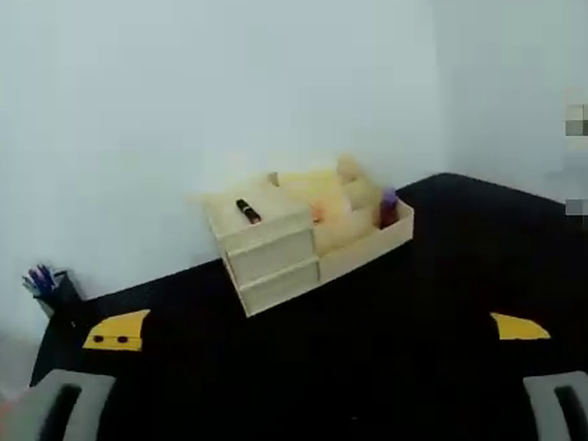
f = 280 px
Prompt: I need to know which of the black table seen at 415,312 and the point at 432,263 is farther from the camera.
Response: the point at 432,263

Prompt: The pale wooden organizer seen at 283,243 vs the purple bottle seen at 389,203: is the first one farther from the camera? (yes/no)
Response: no

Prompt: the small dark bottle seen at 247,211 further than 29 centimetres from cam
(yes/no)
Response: yes

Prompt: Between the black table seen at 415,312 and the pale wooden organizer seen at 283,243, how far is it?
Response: 21.4 centimetres

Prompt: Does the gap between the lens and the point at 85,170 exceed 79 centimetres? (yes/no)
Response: no

